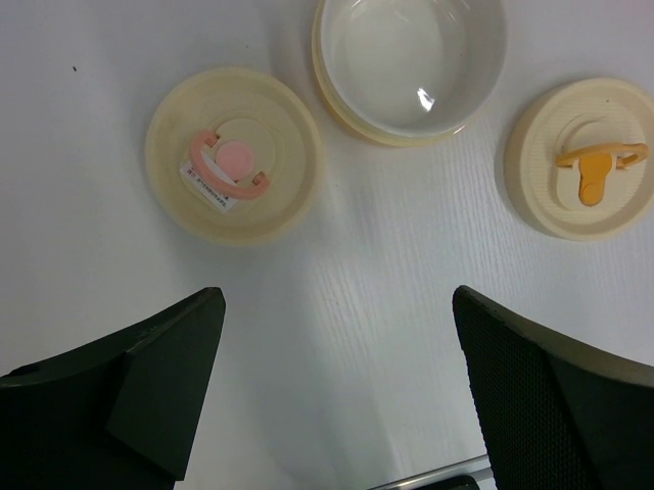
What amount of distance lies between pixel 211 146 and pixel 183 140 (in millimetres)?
18

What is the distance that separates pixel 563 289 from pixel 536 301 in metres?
0.023

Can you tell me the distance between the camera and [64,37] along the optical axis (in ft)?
0.826

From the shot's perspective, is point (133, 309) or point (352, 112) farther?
point (133, 309)

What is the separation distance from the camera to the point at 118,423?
81 millimetres

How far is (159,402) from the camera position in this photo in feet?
0.325

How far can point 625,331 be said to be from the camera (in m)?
0.326

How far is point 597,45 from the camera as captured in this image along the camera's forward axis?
0.931 feet

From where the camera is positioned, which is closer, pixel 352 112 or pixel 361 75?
pixel 352 112

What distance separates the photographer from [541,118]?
27.4 cm

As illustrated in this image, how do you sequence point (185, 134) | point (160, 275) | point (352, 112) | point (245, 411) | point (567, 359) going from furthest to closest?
point (245, 411)
point (160, 275)
point (185, 134)
point (352, 112)
point (567, 359)

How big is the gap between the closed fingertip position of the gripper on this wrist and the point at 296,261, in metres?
0.143

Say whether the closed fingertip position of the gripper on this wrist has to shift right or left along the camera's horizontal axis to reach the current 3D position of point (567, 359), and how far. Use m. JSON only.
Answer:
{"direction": "right", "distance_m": 0.046}

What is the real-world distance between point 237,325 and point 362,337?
0.094 m

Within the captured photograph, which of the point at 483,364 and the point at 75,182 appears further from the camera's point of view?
the point at 75,182

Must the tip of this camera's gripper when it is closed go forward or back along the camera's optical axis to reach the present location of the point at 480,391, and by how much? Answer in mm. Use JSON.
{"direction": "back", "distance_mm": 28}

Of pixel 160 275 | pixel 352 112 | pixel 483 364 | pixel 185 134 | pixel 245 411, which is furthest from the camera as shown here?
pixel 245 411

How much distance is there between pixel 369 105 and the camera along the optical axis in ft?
0.880

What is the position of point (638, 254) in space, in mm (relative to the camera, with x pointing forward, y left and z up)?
(315, -244, -7)

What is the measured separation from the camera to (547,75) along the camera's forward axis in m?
0.284

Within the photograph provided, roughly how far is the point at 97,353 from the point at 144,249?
211mm

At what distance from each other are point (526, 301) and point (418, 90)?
18.2cm

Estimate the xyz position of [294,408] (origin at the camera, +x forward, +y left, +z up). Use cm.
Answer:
(30.9, 2.9, -12.7)

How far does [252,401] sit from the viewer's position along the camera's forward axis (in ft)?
1.000

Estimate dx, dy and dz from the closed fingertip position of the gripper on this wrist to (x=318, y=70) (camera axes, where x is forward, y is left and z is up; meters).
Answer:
(0.083, 0.009, 0.121)

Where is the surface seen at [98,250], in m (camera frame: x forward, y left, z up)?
(0.276, 0.163, -0.003)

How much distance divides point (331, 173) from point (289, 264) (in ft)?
0.237
